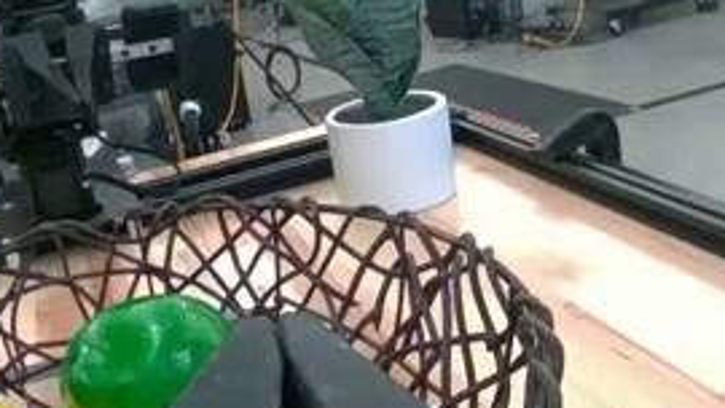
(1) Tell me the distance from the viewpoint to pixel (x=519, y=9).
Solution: 4896mm
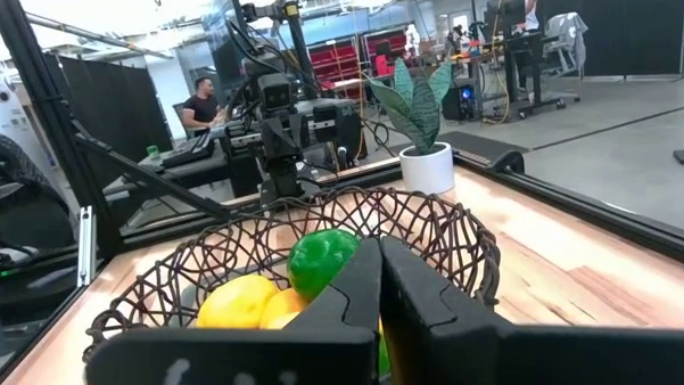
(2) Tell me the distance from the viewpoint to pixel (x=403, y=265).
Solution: 85mm
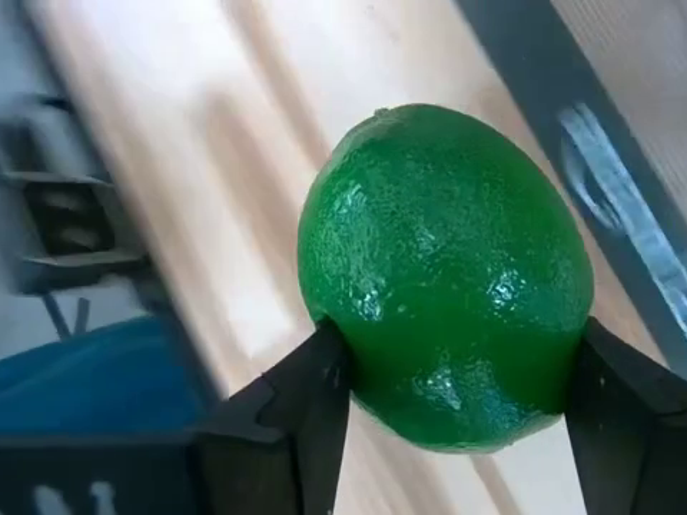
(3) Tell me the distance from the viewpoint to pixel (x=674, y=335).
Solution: 130mm
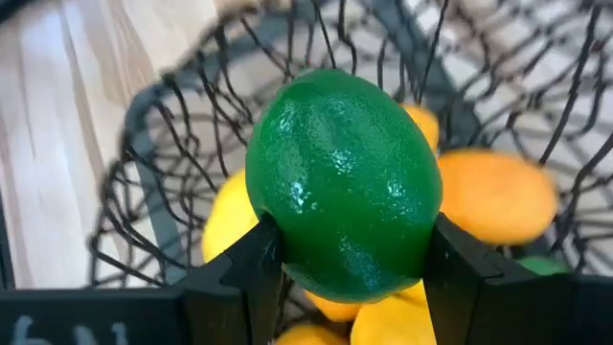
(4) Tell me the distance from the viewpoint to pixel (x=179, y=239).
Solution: 290mm
